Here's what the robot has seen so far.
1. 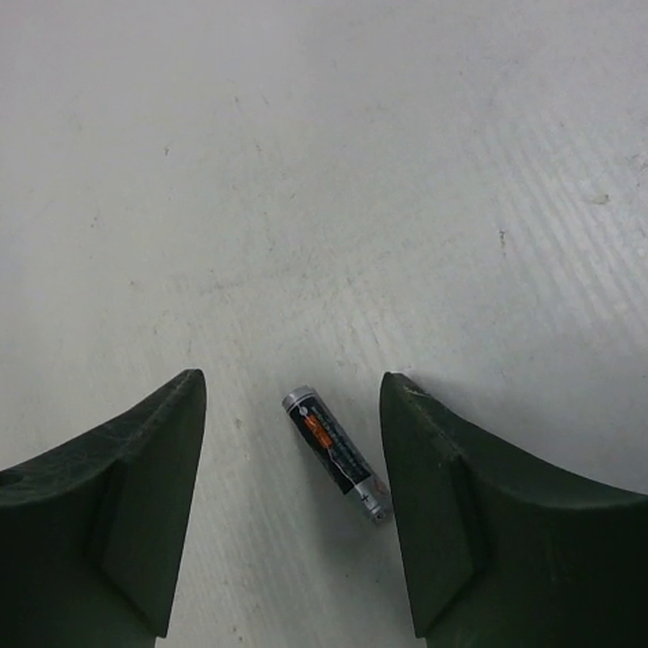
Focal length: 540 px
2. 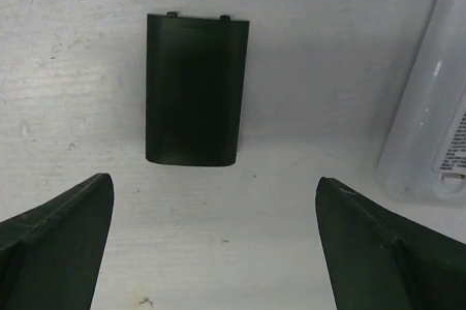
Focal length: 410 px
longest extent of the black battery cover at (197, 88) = 0.062m
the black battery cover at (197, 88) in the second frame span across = 0.039m
